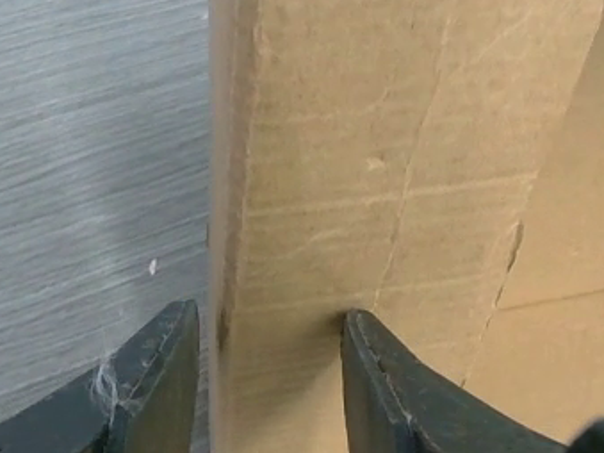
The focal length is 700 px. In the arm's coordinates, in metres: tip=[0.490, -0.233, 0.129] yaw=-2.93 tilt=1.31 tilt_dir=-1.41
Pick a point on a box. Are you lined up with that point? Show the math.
Box: pixel (528, 52)
Spot straight below the gripper: (263, 314)
Error right in the image ≈ 0.032 m
Error up in the image ≈ 0.025 m
Image right, in the arm's axes = (cos(yaw), sin(yaw)) = (cos(-2.93), sin(-2.93)) = (-0.978, -0.210)
Image up, in the arm's axes = (-sin(yaw), cos(yaw)) = (0.210, -0.978)
Move = error right × image right + error up × image up = 0.032 × (-0.978, -0.210) + 0.025 × (0.210, -0.978) = (-0.026, -0.031) m
Target = tip + move = (0.490, -0.233) + (-0.026, -0.031) = (0.464, -0.264) m
Distance to move = √((-0.026)² + (-0.031)²) = 0.040 m
Lined up (within 0.02 m)? 0.040 ≥ 0.02, so no
